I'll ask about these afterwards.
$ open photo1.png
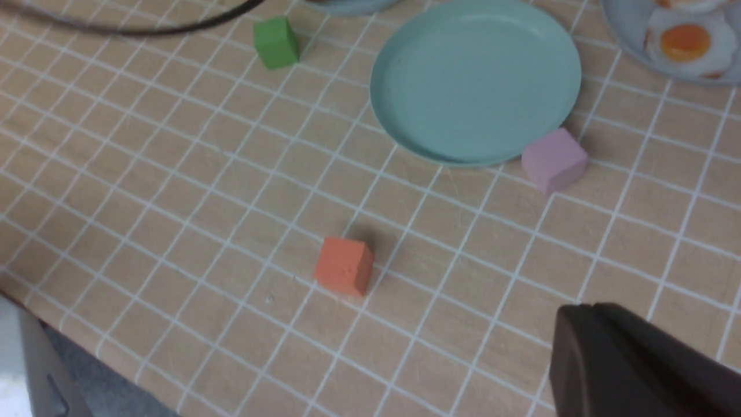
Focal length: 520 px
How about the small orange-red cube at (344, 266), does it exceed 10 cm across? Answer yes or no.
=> No
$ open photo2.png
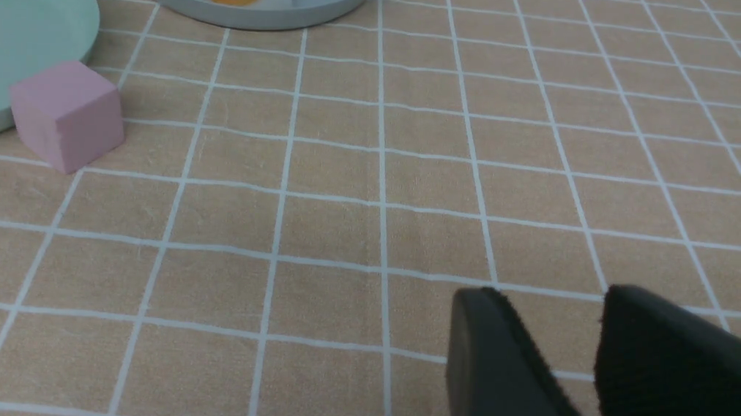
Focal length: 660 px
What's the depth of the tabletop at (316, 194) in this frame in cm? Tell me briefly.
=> Approximately 31.5 cm.
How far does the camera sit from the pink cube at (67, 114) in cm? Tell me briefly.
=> Estimated at 29.2 cm.
